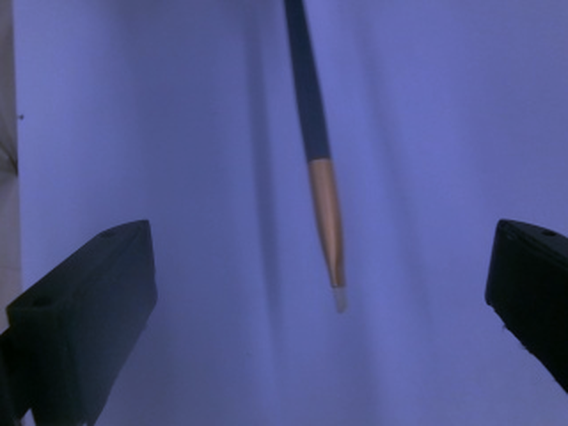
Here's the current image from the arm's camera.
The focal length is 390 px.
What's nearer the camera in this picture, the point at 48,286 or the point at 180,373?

the point at 48,286

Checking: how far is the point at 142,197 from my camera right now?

~17.9 centimetres

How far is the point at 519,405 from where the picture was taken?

~17.9 centimetres

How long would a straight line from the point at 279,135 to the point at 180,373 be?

~11.9 centimetres

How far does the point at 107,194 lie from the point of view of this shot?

~17.9 centimetres

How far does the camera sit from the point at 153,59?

~18.1 centimetres

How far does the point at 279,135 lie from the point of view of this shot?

~18.1 centimetres

